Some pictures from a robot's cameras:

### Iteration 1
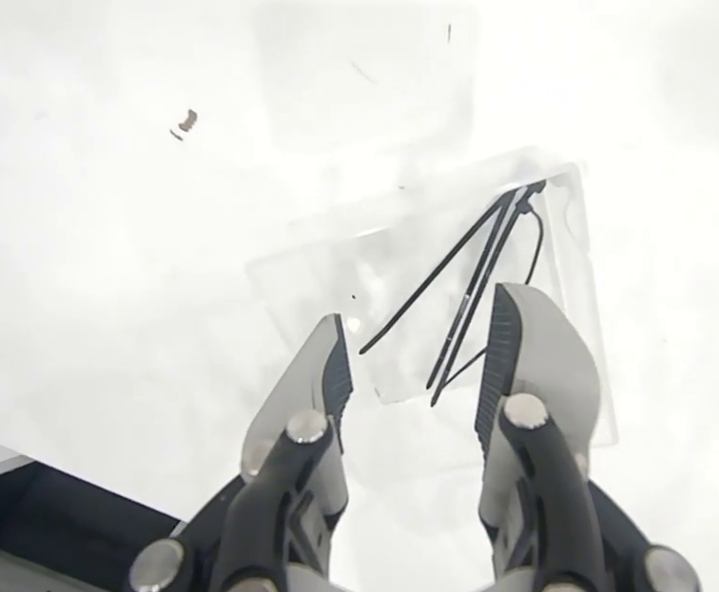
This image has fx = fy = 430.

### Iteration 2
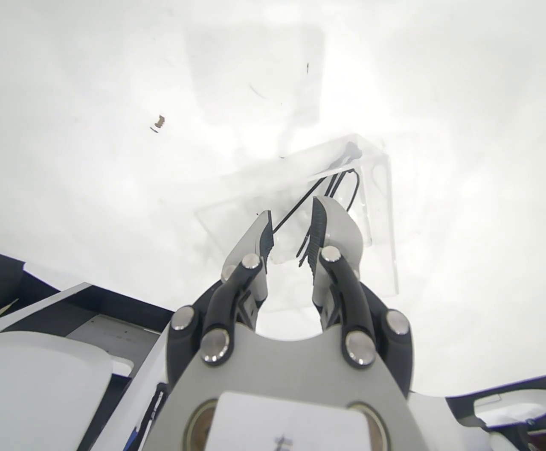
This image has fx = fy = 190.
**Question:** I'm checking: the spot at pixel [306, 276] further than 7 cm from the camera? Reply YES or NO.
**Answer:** YES.

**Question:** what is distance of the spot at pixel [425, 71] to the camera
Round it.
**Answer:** Approximately 9 cm.

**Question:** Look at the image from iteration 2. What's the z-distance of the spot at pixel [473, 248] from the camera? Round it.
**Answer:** Approximately 15 cm.

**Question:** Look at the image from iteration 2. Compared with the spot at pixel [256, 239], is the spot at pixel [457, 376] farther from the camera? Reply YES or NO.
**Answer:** YES.

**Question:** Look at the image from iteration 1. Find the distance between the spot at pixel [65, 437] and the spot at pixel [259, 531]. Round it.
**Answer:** Approximately 21 cm.

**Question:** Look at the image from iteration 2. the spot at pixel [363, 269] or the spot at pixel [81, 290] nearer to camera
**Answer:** The spot at pixel [363, 269].

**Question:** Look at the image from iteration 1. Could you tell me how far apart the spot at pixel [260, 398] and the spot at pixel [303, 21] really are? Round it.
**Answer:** Approximately 15 cm.

